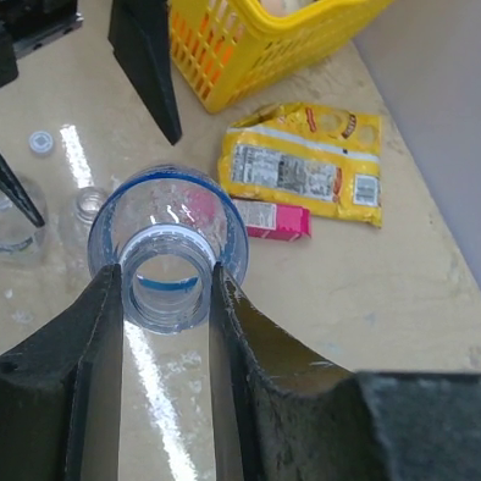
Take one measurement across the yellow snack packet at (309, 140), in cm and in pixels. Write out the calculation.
Real size: about 14.3 cm
Opposite edges: (297, 205), (316, 105)
Size in the image = sqrt((316 - 297)^2 + (205 - 105)^2) = 102 px
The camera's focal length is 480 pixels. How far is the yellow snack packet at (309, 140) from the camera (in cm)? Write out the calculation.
Distance = focal length * real size / size in the image = 480 * 14.3 / 102 = 67.3 cm
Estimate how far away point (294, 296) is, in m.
0.612
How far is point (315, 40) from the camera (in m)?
0.578
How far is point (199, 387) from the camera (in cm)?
55.8
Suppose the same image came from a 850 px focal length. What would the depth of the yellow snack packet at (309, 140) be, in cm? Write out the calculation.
Distance = focal length * real size / size in the image = 850 * 14.3 / 102 = 119.2 cm
